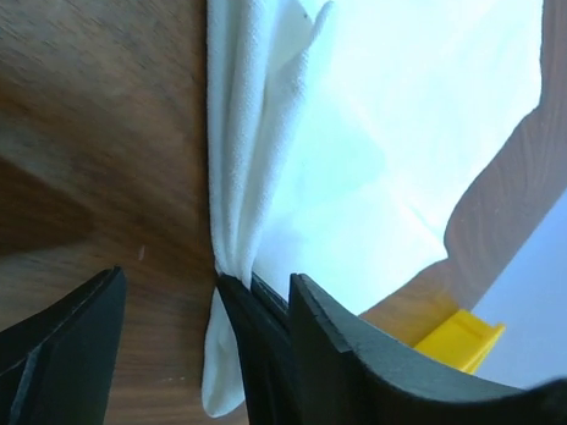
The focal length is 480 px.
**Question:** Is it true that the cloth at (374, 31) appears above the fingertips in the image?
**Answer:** yes

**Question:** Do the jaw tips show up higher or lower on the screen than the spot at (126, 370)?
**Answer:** higher

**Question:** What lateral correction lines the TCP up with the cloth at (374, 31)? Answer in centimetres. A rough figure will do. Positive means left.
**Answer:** -6

